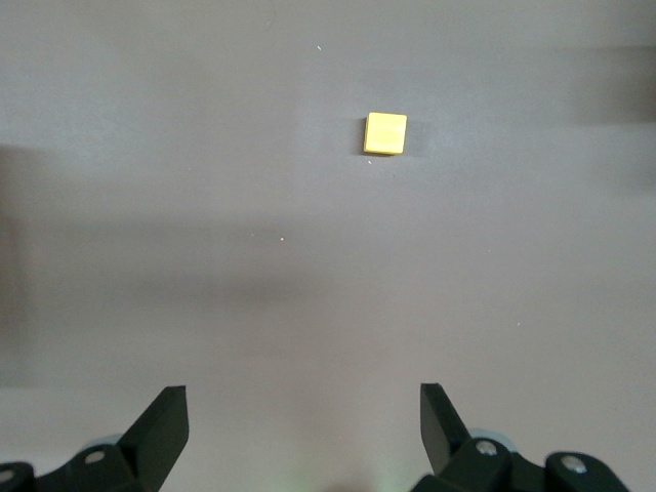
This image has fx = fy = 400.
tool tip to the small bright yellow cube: 16.6 in
